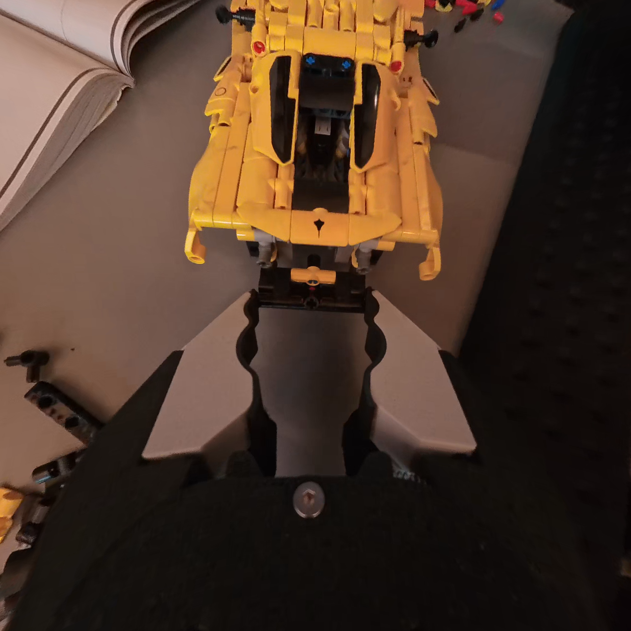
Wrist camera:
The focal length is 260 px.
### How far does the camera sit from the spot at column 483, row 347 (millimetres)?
159 millimeters

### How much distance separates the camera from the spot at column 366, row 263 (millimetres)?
133 millimeters

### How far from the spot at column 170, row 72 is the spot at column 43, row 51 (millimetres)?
71 millimeters

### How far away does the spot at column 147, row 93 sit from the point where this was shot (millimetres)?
187 millimeters

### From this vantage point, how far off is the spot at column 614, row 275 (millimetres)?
175 millimeters

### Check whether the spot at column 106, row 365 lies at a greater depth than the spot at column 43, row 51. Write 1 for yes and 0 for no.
0

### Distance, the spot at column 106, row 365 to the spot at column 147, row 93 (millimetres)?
190 millimeters

